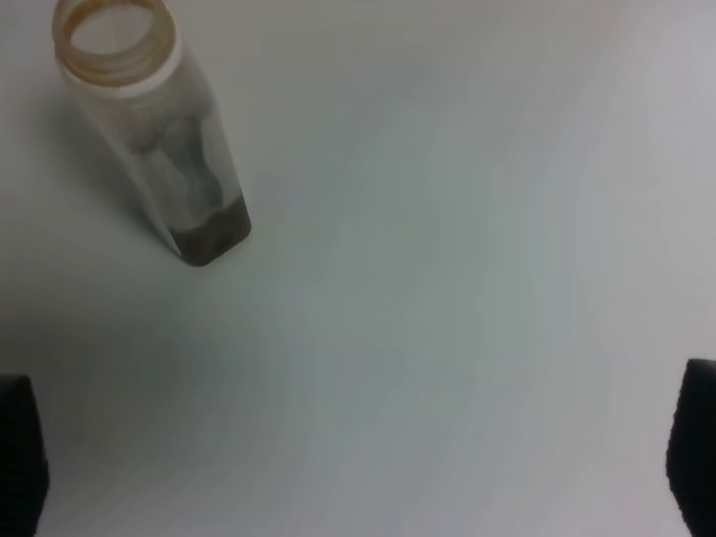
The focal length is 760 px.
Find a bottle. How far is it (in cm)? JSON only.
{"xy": [128, 71], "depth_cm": 23.6}
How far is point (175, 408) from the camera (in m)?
0.345
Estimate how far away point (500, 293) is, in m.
0.366
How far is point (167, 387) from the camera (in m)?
0.348
